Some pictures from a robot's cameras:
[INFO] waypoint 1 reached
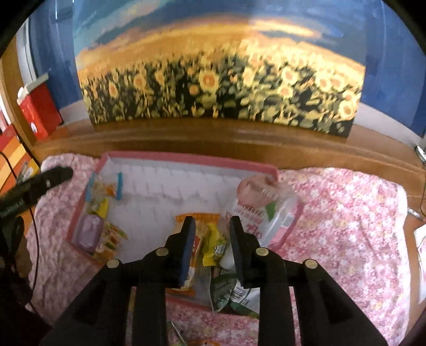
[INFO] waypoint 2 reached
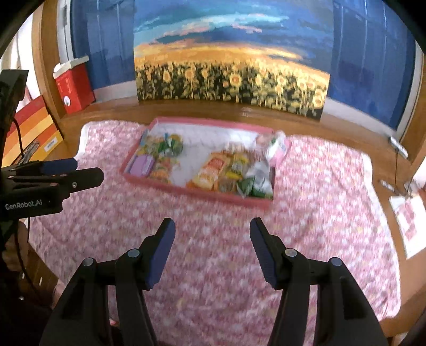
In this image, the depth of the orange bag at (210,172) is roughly 0.276 m.
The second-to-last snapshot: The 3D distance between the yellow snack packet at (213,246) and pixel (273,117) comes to 0.180 m.
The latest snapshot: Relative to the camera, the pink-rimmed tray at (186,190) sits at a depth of 0.258 m.
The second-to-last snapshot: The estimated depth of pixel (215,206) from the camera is 0.204 m.
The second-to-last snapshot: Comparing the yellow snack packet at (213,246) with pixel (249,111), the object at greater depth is pixel (249,111).
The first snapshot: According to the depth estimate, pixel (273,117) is 0.203 m from the camera.
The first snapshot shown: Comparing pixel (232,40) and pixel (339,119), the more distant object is pixel (339,119).
